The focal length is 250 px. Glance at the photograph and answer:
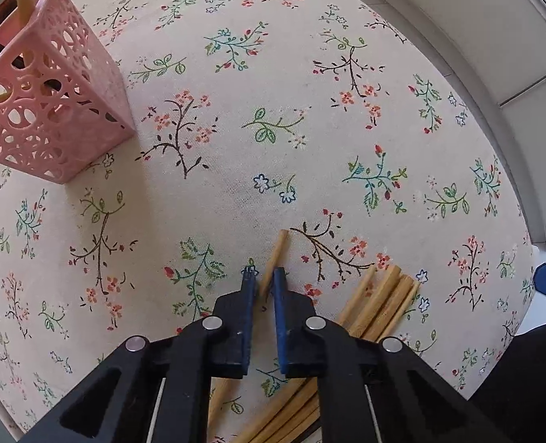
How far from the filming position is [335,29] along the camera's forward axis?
0.467 feet

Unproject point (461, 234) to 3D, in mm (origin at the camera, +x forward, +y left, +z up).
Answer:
(135, -131, -10)

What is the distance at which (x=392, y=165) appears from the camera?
13.5cm

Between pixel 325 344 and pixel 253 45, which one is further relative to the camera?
pixel 253 45

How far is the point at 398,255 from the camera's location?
131 millimetres

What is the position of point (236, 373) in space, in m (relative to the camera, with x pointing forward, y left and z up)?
(0.066, 0.011, -0.048)

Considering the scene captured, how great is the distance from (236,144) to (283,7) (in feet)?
0.432

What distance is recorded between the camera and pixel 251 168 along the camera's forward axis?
0.129 meters

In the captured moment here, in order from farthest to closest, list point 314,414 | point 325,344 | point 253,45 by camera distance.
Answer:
point 253,45, point 314,414, point 325,344

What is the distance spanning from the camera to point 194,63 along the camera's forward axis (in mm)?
133

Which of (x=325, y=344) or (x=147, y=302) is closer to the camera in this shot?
(x=325, y=344)

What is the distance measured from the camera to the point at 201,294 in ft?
0.402

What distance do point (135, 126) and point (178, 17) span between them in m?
0.106

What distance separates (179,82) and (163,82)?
1.2cm

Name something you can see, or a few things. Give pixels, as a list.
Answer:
- pink holder [39, 108]

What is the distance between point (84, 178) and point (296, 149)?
134 mm

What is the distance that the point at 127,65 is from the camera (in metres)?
0.130

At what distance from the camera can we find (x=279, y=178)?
130mm
